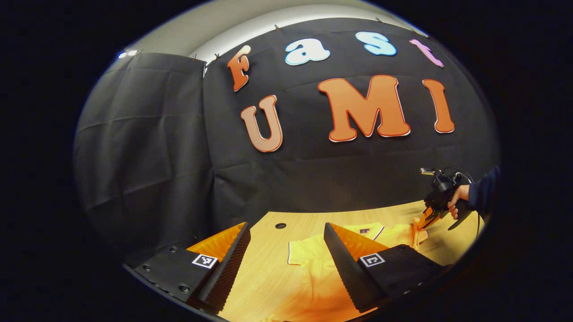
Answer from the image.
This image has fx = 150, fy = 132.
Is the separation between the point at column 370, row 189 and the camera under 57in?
Yes.
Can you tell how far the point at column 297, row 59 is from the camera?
About 56.9cm.
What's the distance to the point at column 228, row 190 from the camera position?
About 90.9cm.
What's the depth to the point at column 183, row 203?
About 70.7cm.
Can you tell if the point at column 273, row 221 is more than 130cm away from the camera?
No.
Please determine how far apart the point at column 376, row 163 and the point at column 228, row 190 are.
About 90.4cm.
